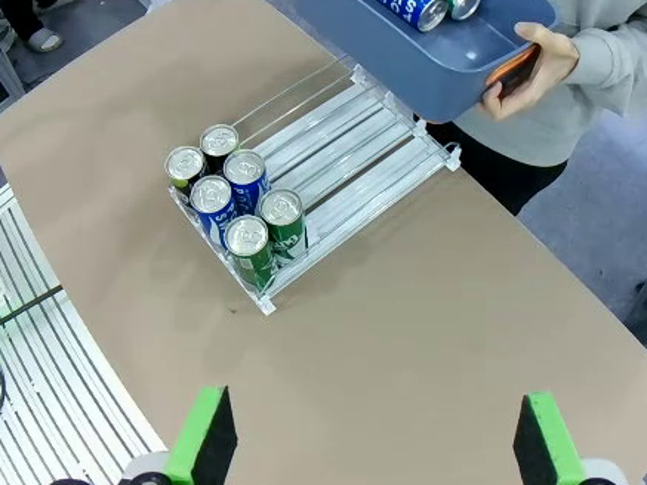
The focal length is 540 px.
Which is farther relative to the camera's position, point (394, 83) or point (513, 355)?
point (513, 355)

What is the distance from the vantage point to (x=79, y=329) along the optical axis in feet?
2.811

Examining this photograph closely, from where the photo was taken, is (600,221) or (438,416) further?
(600,221)

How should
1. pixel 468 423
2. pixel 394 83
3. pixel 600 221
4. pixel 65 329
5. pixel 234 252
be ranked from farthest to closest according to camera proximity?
pixel 600 221 → pixel 65 329 → pixel 468 423 → pixel 234 252 → pixel 394 83

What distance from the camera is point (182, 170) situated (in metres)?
0.674

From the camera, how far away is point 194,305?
2.397ft

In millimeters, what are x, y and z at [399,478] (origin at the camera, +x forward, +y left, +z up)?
(626, -92, -300)

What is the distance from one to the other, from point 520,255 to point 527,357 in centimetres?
15.4

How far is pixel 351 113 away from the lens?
2.793 ft

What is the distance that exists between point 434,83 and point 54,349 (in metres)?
0.757

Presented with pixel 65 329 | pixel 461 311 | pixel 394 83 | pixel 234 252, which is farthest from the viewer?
pixel 65 329

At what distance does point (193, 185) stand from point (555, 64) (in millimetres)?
469

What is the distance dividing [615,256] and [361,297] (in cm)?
139.0

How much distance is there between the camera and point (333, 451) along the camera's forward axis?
2.110 feet

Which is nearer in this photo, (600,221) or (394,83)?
(394,83)

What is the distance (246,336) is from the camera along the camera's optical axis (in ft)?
2.329

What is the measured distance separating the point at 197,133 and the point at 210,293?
0.278 metres

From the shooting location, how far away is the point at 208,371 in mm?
692

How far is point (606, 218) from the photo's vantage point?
1.766 m

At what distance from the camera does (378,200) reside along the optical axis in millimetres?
784

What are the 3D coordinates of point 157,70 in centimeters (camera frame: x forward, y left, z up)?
(91.4, 30.8, 31.6)

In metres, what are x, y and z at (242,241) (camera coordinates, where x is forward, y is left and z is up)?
(0.614, 0.095, 0.001)

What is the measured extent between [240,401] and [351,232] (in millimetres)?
283
